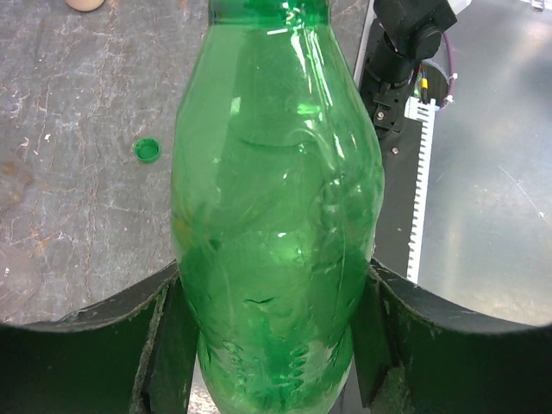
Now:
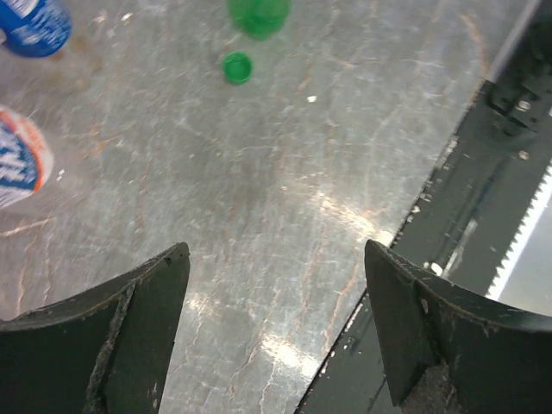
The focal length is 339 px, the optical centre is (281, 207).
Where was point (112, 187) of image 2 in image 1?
[60, 275]
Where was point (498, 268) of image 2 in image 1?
[410, 244]
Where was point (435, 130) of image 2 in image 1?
hidden
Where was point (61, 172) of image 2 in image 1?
[7, 271]
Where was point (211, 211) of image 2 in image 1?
[153, 270]
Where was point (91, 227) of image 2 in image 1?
[47, 316]
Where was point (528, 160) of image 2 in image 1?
[399, 153]
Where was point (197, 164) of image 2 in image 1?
[132, 234]
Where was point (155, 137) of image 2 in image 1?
[90, 223]
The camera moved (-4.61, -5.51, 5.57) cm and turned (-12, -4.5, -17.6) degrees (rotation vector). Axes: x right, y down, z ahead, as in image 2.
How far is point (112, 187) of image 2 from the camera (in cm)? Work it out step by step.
Match in image 1: (60, 275)
Lens distortion: small
Without the rotation = (60, 275) rotated by (12, 4.5, 17.6) degrees = (97, 140)
Shift in y = 140 - 187 = -47 px
Pixels from centre = 140 - 207 = -67 px
Depth = (focal length · move down - pixels from centre · move ahead) / shift = (339 · (-5.51) - (-67) · 5.57) / (-47) = (-1867.89 - (-373.19)) / (-47) = -1494.7 / (-47) = 31.8 cm
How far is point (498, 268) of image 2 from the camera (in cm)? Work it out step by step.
Match in image 1: (410, 244)
Lens distortion: small
Without the rotation = (410, 244) rotated by (12, 4.5, 17.6) degrees = (432, 216)
Shift in x = 432 - 498 = -66 px
Pixels from centre = 432 - 281 = 151 px
Depth = (focal length · move right - pixels from centre · move ahead) / shift = (339 · (-4.61) - 151 · 5.57) / (-66) = (-1562.79 - 841.07) / (-66) = -2403.86 / (-66) = 36.4 cm
